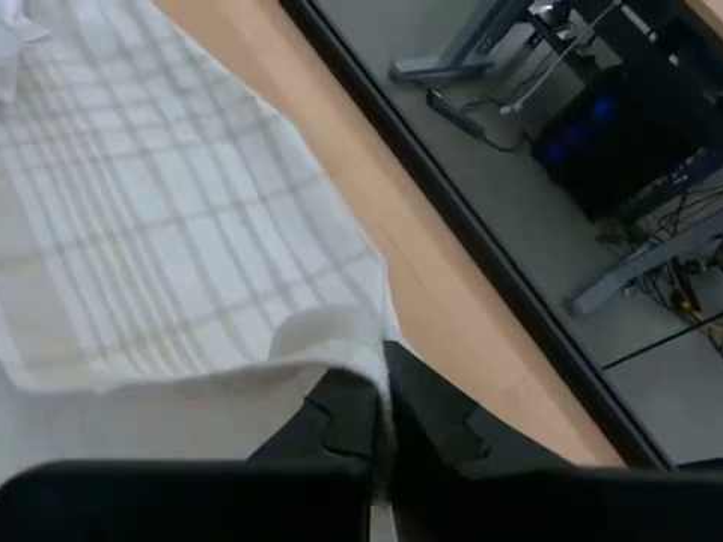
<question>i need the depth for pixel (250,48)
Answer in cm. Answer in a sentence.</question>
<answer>The range from the camera to pixel (250,48) is 38.6 cm.</answer>
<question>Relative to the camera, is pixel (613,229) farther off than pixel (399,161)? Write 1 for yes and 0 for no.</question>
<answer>1</answer>
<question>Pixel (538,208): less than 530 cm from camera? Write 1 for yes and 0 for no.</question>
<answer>1</answer>
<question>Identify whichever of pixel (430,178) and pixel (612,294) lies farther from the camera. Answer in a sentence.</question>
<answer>Of the pair pixel (430,178) and pixel (612,294), the one farther out is pixel (612,294).</answer>
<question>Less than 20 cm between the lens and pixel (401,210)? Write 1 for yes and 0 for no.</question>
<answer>0</answer>
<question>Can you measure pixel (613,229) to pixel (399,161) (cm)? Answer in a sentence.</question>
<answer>distance from pixel (613,229) to pixel (399,161) is roughly 234.8 cm</answer>
